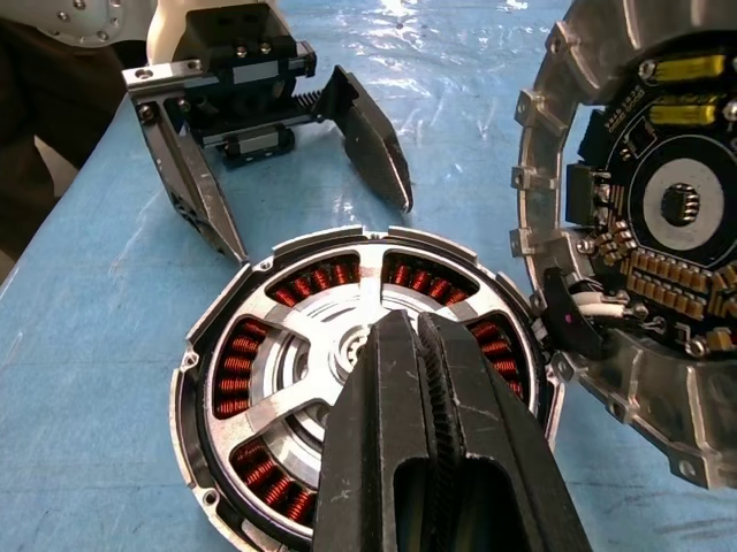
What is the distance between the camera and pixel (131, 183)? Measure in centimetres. Approximately 19.7 cm.
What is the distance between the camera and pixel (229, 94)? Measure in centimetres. Approximately 18.1 cm.
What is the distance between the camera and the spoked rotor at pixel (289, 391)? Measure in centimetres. Approximately 11.6 cm.
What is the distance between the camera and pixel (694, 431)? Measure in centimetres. Approximately 8.2 cm.
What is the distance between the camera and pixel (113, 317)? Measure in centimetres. Approximately 15.5 cm.
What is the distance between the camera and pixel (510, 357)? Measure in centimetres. Approximately 12.2 cm.
